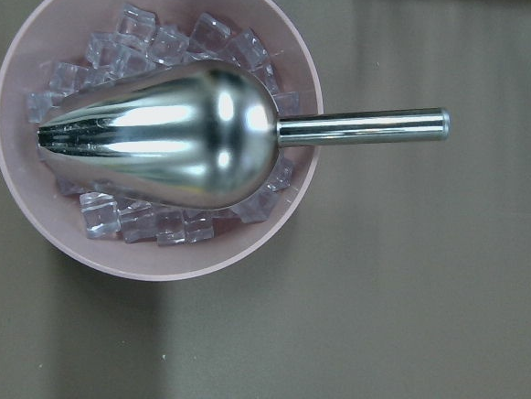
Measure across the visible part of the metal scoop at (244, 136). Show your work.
Physical size ≈ 7.7 cm
Edge pixels: (227, 63), (257, 187)
Size in the image = √((257 - 227)² + (187 - 63)²) = 128 px
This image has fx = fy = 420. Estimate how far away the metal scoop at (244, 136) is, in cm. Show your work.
Distance = focal length × physical size / size in the image = 420 × 7.7 / 128 = 25.3 cm
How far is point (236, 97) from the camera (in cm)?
24.4
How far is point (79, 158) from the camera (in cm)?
26.2
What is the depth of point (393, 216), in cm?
36.3
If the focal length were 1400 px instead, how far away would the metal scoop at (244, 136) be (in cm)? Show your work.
Distance = focal length × physical size / size in the image = 1400 × 7.7 / 128 = 84.2 cm
